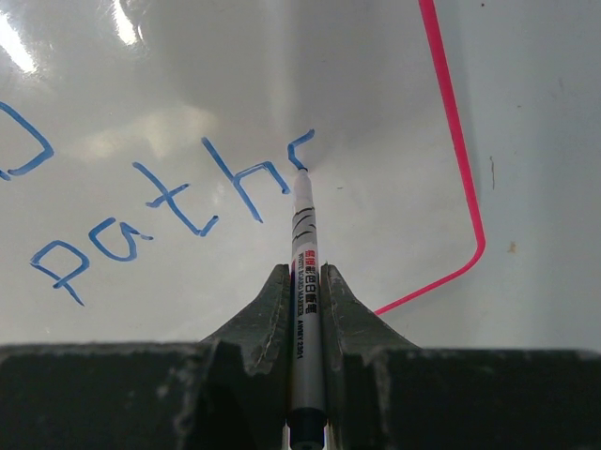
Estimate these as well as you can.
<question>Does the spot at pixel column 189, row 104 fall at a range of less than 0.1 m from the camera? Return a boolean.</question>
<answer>False</answer>
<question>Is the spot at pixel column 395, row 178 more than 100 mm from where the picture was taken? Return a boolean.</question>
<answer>True</answer>
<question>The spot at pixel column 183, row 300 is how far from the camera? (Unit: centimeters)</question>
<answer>About 23.7 cm.</answer>
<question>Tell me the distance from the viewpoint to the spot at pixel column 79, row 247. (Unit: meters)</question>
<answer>About 0.198 m.</answer>
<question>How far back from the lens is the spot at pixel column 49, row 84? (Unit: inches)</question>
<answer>About 5.9 in.</answer>
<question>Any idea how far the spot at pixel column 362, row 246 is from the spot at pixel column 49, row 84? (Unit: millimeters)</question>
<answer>About 170 mm.</answer>
